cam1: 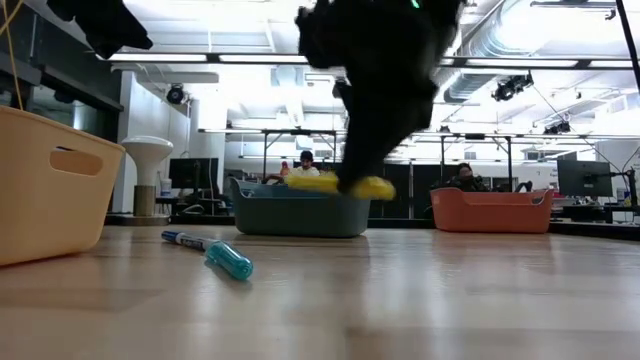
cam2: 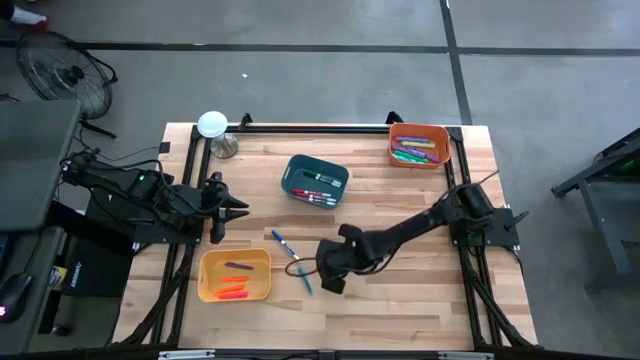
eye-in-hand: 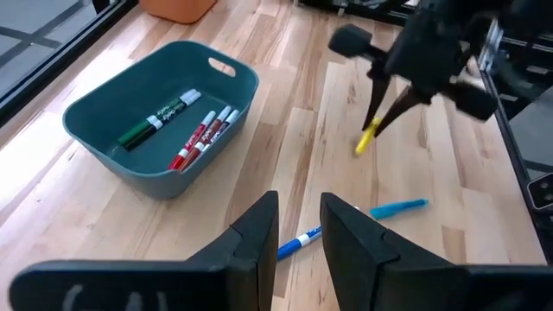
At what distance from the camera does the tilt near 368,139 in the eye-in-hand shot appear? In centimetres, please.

37.8

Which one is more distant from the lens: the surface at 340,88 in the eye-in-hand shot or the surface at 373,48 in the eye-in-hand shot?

surface at 340,88 in the eye-in-hand shot

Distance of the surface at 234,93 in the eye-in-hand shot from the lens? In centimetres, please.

41.4

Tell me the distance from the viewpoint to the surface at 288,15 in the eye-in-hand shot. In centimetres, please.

61.7

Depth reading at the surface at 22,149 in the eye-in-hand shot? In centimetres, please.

34.9

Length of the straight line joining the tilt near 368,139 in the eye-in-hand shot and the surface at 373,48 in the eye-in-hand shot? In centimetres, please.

11.6

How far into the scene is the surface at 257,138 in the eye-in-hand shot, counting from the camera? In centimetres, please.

40.7

